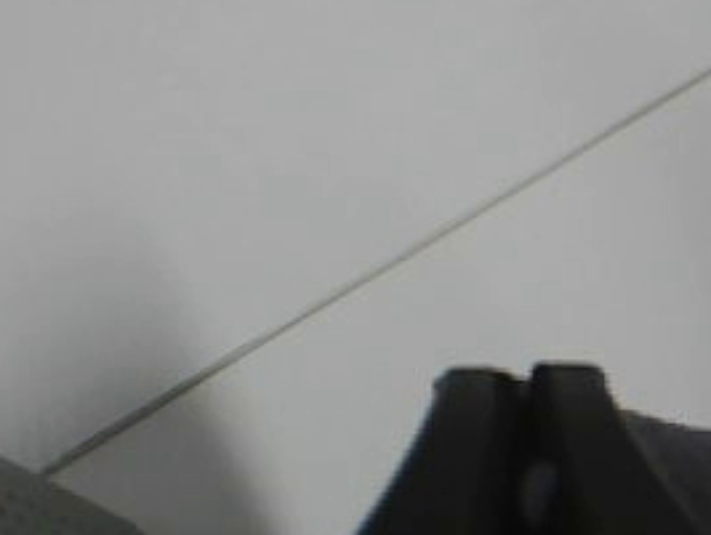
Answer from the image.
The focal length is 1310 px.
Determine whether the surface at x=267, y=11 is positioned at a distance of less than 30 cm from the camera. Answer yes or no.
No
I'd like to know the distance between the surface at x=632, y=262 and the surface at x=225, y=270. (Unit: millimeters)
Straight line: 210 mm.
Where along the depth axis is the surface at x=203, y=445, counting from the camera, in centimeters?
Maybe 61.9 cm.
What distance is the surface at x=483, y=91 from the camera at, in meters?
Somewhere near 0.629 m.
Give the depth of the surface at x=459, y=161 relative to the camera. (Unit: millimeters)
Roughly 618 mm from the viewpoint.
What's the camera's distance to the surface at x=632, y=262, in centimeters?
The surface at x=632, y=262 sits about 55.1 cm away.
